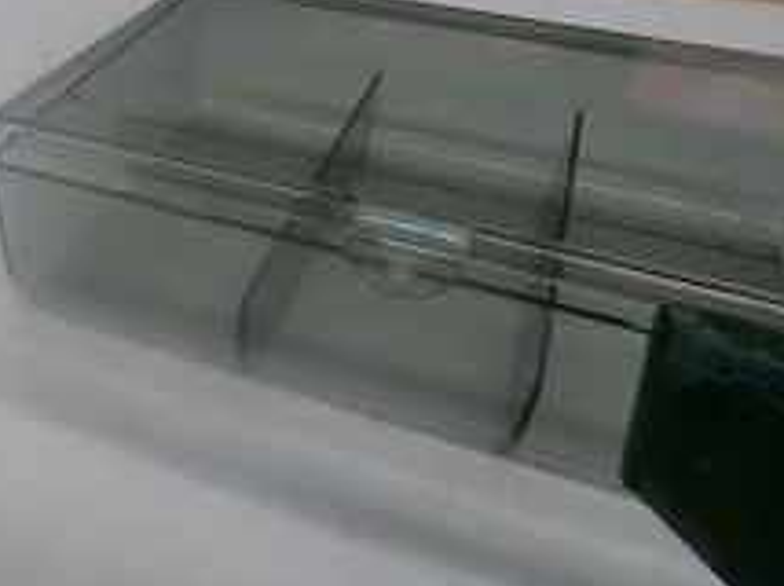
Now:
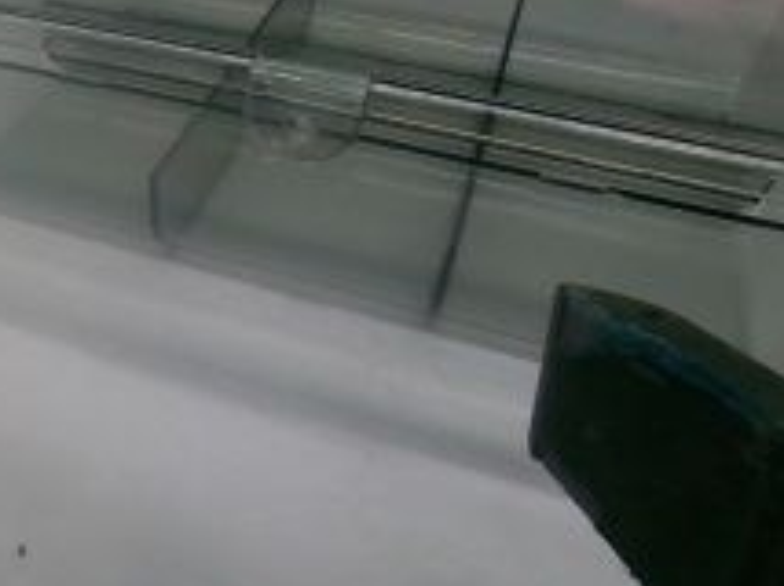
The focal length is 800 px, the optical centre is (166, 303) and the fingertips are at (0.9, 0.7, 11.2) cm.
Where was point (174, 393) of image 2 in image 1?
[260, 513]
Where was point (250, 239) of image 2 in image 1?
[330, 362]
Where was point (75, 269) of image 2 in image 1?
[153, 381]
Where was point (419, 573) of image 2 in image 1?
out of view
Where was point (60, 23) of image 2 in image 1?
[151, 155]
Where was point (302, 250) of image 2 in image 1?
[382, 375]
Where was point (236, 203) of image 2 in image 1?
[311, 323]
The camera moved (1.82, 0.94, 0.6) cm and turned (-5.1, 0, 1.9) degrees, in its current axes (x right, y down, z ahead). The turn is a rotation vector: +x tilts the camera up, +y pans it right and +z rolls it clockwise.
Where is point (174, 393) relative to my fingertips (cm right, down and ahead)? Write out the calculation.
Same point in image 1: (260, 513)
Lens distortion: small
Corrected for the turn = (260, 513) rotated by (5.1, 0, -1.9) degrees = (264, 435)
Shift in x = 264 − 174 = 90 px
Pixels from centre = 264 − 166 = 98 px
Depth = (focal length × move right − pixels from centre × move ahead) ÷ shift = (800 × 1.82 − 98 × 0.6) ÷ 90 = (1456 − 58.8) ÷ 90 = 1397.2 ÷ 90 = 15.5 cm
Right of the camera = (x − centre x) × depth ÷ focal length = (174 − 166) × 15.5 ÷ 800 = 0.2 cm
Down from the camera = (y − centre y) × depth ÷ focal length = (393 − 303) × 15.5 ÷ 800 = 1.7 cm
Offset = (right, down, depth) − fingertips = (0.2, 1.7, 15.5) − (0.9, 0.7, 11.2) = (-0.7, 1.0, 4.3) cm
Is that point where the fingertips would close? no
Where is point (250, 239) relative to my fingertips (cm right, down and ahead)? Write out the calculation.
Same point in image 1: (330, 362)
Lens distortion: small
Corrected for the turn = (330, 362) rotated by (5.1, 0, -1.9) degrees = (330, 285)
Shift in x = 330 − 250 = 80 px
Pixels from centre = 330 − 166 = 164 px
Depth = (focal length × move right − pixels from centre × move ahead) ÷ shift = (800 × 1.82 − 164 × 0.6) ÷ 80 = (1456 − 98.4) ÷ 80 = 1357.6 ÷ 80 = 17.0 cm
Right of the camera = (x − centre x) × depth ÷ focal length = (250 − 166) × 17.0 ÷ 800 = 1.8 cm
Down from the camera = (y − centre y) × depth ÷ focal length = (239 − 303) × 17.0 ÷ 800 = -1.4 cm
Offset = (right, down, depth) − fingertips = (1.8, -1.4, 17.0) − (0.9, 0.7, 11.2) = (0.9, -2.1, 5.8) cm
Is that point where the fingertips would close? no
